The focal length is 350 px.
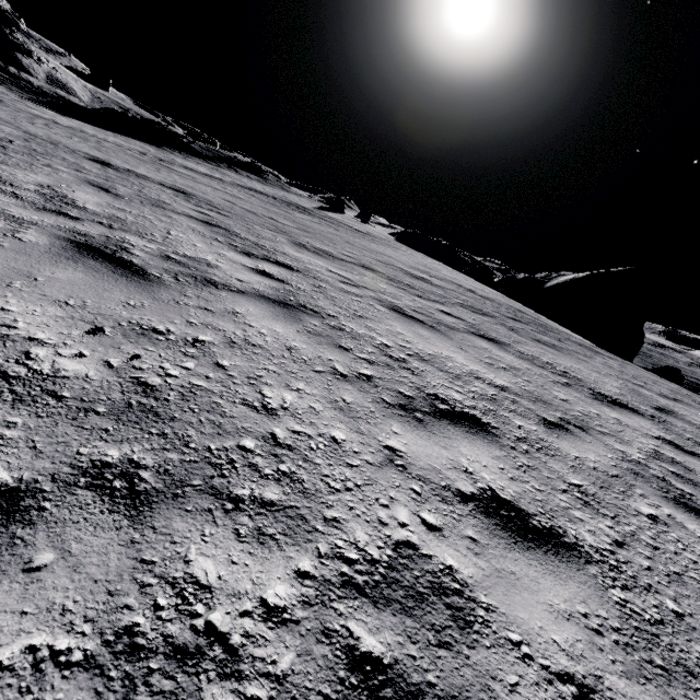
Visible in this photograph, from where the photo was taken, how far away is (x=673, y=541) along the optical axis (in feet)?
7.61

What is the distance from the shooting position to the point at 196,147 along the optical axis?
3528 centimetres

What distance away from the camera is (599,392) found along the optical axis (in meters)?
5.69

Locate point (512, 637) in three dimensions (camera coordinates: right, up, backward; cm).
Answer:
(60, -106, -129)

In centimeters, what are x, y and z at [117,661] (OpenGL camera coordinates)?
(-57, -76, -86)

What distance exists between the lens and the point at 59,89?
40531 millimetres

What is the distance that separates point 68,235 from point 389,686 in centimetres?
428

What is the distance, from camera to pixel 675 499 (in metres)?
2.96

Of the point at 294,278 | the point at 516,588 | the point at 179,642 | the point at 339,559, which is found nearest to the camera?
the point at 179,642

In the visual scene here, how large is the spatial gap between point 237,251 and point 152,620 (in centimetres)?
532

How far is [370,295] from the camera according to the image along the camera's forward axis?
6180 millimetres

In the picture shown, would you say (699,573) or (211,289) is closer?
(699,573)

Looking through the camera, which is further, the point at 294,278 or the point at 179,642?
the point at 294,278

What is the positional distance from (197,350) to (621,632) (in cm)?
262

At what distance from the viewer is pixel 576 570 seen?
1737 mm

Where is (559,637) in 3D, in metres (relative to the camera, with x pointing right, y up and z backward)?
(0.81, -1.12, -1.36)

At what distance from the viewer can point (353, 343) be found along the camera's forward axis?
357 centimetres

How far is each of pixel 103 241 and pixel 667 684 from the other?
16.6ft

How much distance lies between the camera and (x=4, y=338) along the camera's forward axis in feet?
5.76

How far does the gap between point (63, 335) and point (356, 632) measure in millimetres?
2071

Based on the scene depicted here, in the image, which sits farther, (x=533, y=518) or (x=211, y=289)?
(x=211, y=289)

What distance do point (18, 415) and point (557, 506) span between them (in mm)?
2828

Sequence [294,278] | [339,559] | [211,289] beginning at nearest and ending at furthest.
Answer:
[339,559], [211,289], [294,278]
